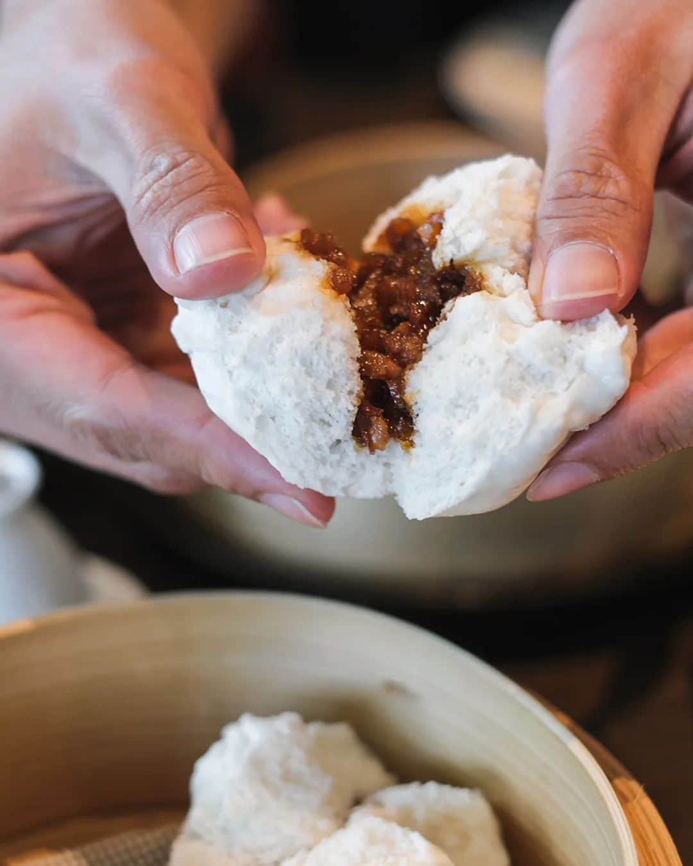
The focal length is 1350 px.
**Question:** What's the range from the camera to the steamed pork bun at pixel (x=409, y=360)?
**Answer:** It's about 26.1 centimetres away.

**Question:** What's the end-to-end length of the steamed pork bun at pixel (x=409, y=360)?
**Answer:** Maybe 8.3 centimetres.

